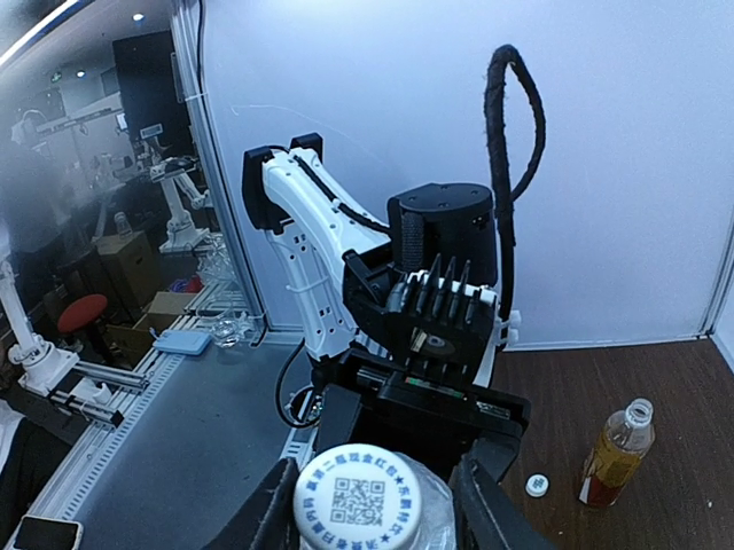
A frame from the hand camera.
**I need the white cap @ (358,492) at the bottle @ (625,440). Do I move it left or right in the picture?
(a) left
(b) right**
b

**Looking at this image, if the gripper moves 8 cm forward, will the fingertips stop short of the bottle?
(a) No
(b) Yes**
b

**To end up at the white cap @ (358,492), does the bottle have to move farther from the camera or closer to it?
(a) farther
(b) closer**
b

